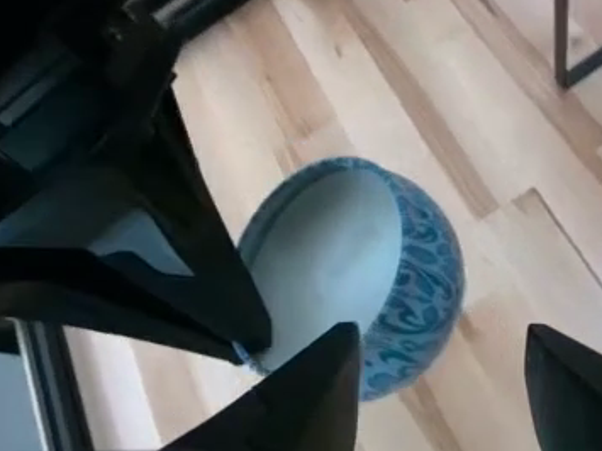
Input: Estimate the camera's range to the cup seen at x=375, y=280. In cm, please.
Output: 13.1 cm
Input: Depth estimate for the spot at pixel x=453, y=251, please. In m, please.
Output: 0.124 m
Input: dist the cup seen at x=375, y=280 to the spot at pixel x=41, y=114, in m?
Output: 0.075 m
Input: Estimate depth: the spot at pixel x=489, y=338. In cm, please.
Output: 31.7 cm
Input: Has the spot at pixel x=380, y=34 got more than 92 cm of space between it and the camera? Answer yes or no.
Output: no
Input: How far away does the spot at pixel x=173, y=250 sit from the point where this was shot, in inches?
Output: 4.7 in
